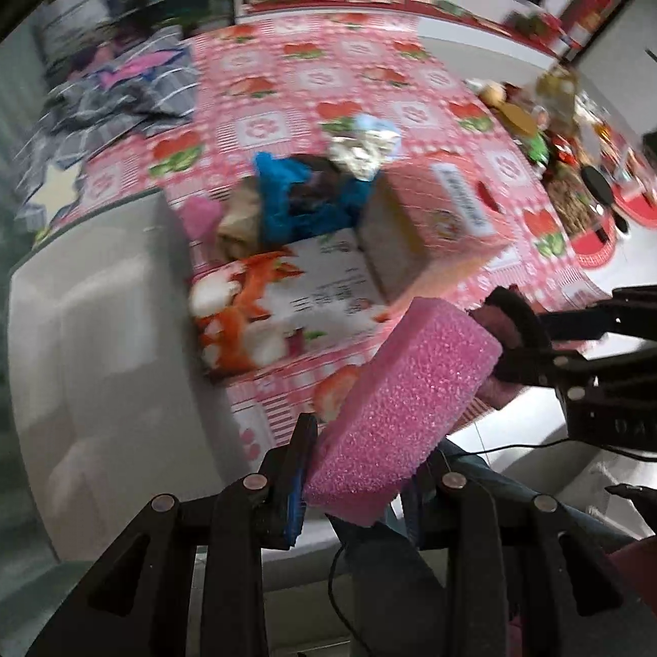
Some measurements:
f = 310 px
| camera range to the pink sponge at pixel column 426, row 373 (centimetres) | 8.4 |
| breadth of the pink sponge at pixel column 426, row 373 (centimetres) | 3.2 |
